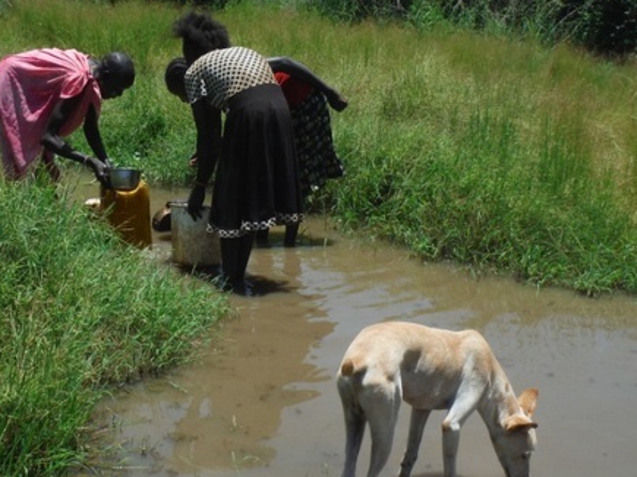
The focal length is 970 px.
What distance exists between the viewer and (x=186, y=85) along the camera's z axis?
18.9ft

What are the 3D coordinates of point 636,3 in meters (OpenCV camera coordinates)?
(4.41, -3.27, 14.09)

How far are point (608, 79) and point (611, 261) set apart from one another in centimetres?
426

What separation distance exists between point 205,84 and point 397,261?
6.53ft

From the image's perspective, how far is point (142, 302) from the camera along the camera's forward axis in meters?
4.98

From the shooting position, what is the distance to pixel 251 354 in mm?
5214

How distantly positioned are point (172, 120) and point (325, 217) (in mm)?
2180

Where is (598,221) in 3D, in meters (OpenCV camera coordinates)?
(1.88, -0.11, 6.75)

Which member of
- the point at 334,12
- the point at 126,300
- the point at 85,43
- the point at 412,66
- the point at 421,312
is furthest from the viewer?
the point at 334,12

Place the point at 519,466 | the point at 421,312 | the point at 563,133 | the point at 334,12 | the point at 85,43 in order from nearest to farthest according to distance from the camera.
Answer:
the point at 519,466, the point at 421,312, the point at 563,133, the point at 85,43, the point at 334,12

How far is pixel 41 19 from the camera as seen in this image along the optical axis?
12.2 meters

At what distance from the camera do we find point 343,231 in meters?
7.38

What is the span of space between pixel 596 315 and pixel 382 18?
8.93 m

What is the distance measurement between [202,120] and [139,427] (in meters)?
2.14

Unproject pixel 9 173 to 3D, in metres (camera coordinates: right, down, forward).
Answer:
(-1.93, -0.41, 5.90)

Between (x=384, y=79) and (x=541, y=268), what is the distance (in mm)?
3301

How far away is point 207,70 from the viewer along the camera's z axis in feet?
18.6

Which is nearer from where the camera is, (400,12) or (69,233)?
(69,233)

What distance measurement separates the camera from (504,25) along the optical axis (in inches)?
502

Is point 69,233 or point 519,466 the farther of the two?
point 69,233

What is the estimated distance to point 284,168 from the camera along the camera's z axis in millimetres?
5851

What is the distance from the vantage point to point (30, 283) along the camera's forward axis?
473 centimetres
